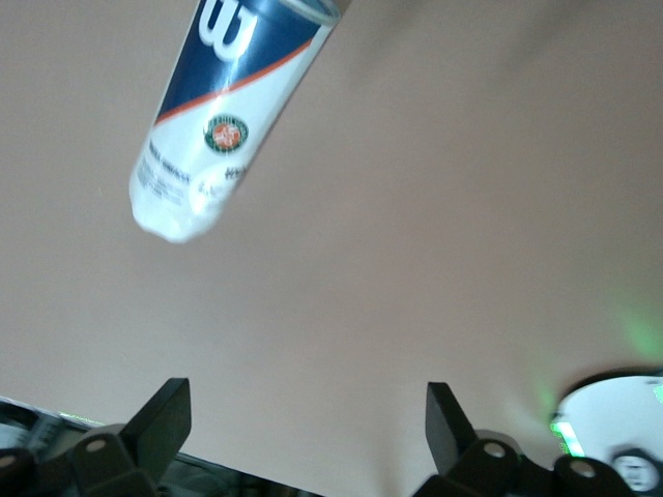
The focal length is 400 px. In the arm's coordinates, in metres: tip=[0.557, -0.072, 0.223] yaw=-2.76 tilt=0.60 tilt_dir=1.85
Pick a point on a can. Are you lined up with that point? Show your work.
Can: pixel (224, 115)
Where the gripper would land if lowered straight down: (338, 154)
Gap right in the image ≈ -0.067 m
Gap up in the image ≈ 0.060 m
Image right, in the arm's axes = (cos(yaw), sin(yaw)) = (cos(-2.76), sin(-2.76)) = (-0.928, -0.372)
Image up, in the arm's axes = (-sin(yaw), cos(yaw)) = (0.372, -0.928)
Move = gap right * image right + gap up * image up = -0.067 * (-0.928, -0.372) + 0.060 * (0.372, -0.928) = (0.084, -0.031) m
Goal = tip + move = (0.557, -0.072) + (0.084, -0.031) = (0.641, -0.103) m
Distance to move = sqrt(0.084^2 + (-0.031)^2) = 0.090 m
Lined up (within 0.02 m)? 0.090 >= 0.02, so no
